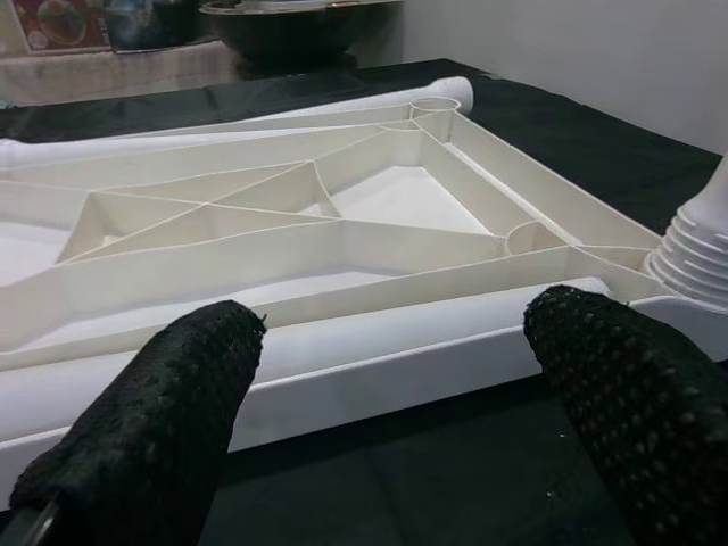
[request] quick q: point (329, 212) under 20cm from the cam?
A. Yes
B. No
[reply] B
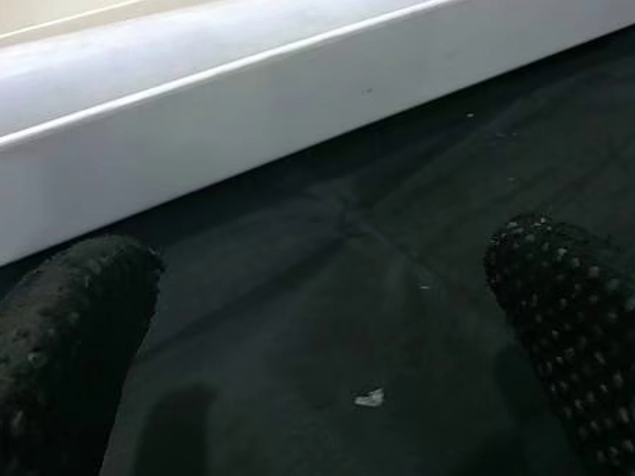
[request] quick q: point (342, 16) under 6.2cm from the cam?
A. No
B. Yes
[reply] A
